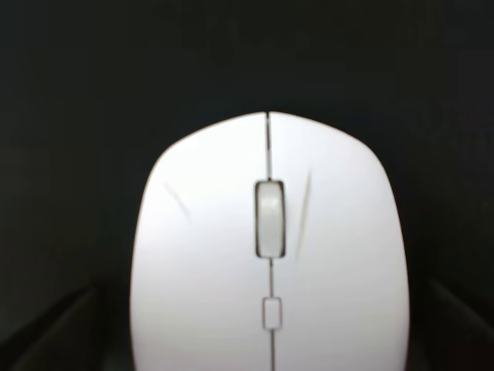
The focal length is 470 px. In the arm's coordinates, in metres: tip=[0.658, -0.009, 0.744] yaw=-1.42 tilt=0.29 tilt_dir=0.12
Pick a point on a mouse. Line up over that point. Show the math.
Mouse: at (270, 256)
Where the gripper would land: (258, 303)
Gap right in the picture ≈ 0.002 m
Gap up in the picture ≈ 0.017 m
Picture right, in the arm's axes = (cos(yaw), sin(yaw)) = (cos(-1.42), sin(-1.42)) = (0.150, -0.989)
Picture up, in the arm's axes = (-sin(yaw), cos(yaw)) = (0.989, 0.150)
Move = gap right × picture right + gap up × picture up = 0.002 × (0.150, -0.989) + 0.017 × (0.989, 0.150) = (0.017, 0.001) m
Goal = tip + move = (0.658, -0.009) + (0.017, 0.001) = (0.675, -0.008) m
Distance to move = √(0.017² + 0.001²) = 0.017 m
Already lined up (within 0.02 m)? 0.017 < 0.02, so yes
